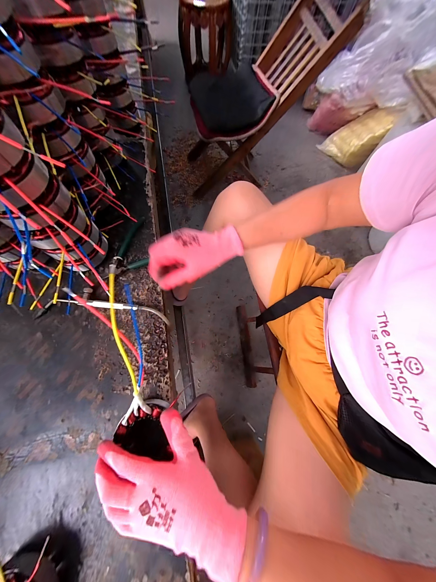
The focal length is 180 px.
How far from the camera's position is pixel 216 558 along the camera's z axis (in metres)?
0.17

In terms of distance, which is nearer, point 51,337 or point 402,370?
point 402,370

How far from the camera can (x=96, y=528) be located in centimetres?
23.8

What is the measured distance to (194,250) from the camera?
279mm

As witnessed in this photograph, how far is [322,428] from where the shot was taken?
1.076 feet

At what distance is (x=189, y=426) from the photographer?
0.56 metres

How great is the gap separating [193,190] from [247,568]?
50.32 inches

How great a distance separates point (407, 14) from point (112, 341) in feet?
5.81

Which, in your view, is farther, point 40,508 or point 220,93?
point 220,93

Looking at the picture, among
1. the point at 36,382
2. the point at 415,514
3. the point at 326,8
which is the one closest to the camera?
the point at 36,382

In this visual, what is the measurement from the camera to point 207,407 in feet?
1.88

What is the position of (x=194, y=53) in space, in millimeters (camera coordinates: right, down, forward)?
(-159, -1617, 1247)

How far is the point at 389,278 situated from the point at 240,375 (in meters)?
0.76

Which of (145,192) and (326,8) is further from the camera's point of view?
(326,8)

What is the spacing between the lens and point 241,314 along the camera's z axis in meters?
0.89

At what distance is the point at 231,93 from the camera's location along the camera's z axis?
808 millimetres

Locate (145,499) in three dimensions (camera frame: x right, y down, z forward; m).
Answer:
(-0.077, 0.221, 0.195)

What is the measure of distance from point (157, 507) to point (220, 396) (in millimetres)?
636

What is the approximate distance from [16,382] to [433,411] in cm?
51.8

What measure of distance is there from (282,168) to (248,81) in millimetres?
459

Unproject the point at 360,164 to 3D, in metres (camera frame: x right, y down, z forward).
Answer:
(0.891, -0.792, 1.149)

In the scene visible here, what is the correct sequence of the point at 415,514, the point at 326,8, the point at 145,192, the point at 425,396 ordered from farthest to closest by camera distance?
the point at 415,514 → the point at 326,8 → the point at 145,192 → the point at 425,396

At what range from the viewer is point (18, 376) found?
29.4cm
